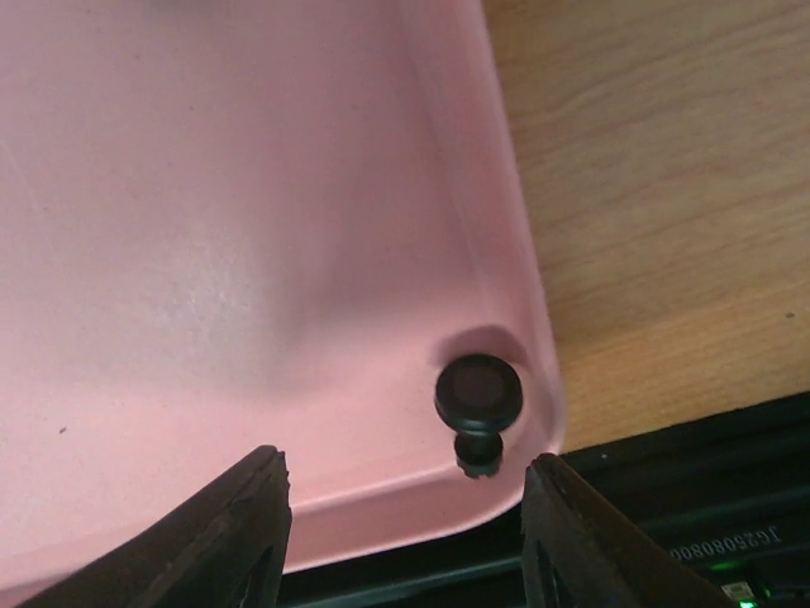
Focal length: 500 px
Does the extended centerline of the gripper come within 2.2 cm of the pink tray at <262, 215>?
(A) Yes (B) No

B

Find the depth of the pink tray at <262, 215>.
(A) 4.4 cm (B) 8.6 cm

B

